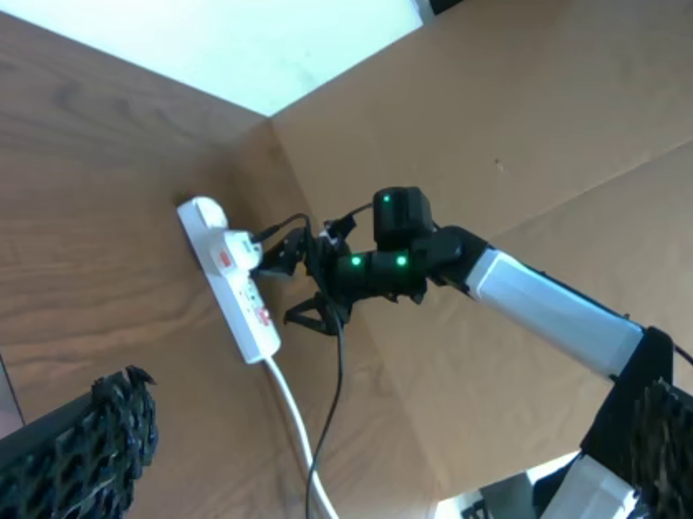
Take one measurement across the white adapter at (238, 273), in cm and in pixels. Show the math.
Actual size: about 20.3 cm
Endpoints: (203, 197), (274, 350)
Size in the image = sqrt((274 - 203)^2 + (350 - 197)^2) = 169 px
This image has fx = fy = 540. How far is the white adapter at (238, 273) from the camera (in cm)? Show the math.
Distance = focal length * actual size / size in the image = 540 * 20.3 / 169 = 64.9 cm
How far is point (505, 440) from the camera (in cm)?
98.2
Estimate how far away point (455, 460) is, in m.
1.008
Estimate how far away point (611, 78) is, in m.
0.910
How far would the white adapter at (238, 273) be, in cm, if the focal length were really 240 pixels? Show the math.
Distance = focal length * actual size / size in the image = 240 * 20.3 / 169 = 28.8 cm
